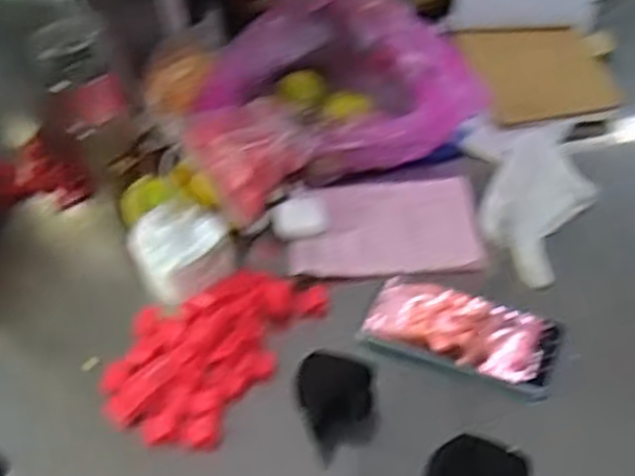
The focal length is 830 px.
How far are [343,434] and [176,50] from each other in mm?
454

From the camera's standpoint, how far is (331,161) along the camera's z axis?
833 millimetres

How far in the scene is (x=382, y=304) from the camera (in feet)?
2.344

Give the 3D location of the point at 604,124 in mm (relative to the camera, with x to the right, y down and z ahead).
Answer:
(306, -121, 881)

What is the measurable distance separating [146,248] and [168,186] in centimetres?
8.6

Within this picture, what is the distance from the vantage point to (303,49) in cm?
95.7

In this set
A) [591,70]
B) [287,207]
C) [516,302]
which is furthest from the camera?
[591,70]

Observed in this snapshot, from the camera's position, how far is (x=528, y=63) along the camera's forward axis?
3.032 feet

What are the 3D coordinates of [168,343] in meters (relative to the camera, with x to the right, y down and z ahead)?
(-0.127, 0.090, 0.711)

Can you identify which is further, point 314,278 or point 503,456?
point 314,278

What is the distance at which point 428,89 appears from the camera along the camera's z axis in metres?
0.827

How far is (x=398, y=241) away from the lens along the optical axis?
0.784m

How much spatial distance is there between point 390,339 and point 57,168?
1.384ft

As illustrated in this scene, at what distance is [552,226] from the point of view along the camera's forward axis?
760mm

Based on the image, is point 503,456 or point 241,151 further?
point 241,151

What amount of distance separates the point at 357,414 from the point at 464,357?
0.333 feet

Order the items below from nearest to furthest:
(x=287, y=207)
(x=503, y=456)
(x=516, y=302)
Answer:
(x=503, y=456)
(x=516, y=302)
(x=287, y=207)

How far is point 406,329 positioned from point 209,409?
174 mm

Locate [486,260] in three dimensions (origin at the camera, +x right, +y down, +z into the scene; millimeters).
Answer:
(154, 21, 754)

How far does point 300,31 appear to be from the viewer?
0.949 meters

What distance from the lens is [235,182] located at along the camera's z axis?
2.676ft

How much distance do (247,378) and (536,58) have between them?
1.642ft
